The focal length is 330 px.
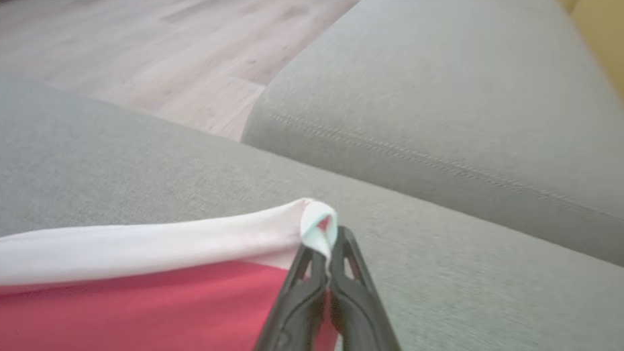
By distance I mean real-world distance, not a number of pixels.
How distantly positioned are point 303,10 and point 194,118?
1141 mm

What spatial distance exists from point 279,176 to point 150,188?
9.8cm

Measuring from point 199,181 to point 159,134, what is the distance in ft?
0.284

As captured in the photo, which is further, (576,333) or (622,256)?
(622,256)

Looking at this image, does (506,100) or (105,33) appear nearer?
(506,100)

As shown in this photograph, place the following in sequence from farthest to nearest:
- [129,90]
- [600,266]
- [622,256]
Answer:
[129,90] → [622,256] → [600,266]

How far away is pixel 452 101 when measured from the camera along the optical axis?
0.427m

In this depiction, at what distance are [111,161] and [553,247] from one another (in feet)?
1.184

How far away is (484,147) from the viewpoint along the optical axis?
379 mm

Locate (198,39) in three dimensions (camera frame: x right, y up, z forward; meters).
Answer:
(-0.471, 0.562, 1.456)

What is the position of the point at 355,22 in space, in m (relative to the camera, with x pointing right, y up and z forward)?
(0.081, 0.283, 0.644)

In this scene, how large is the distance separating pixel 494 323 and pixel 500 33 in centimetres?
61.1

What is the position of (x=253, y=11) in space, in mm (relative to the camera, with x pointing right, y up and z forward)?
(-292, 825, 1772)

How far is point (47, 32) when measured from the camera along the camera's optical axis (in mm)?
1422

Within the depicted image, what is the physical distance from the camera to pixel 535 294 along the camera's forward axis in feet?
0.674

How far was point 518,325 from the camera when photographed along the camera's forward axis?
18.4cm

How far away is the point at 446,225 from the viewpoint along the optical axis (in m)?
0.255

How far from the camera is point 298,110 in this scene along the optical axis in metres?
0.431

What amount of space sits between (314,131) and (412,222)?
20.2 cm

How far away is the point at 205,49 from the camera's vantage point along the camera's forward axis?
4.528 ft

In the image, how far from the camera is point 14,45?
1313mm

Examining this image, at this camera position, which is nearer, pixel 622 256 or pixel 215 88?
pixel 622 256

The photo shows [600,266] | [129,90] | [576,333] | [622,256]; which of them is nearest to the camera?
[576,333]
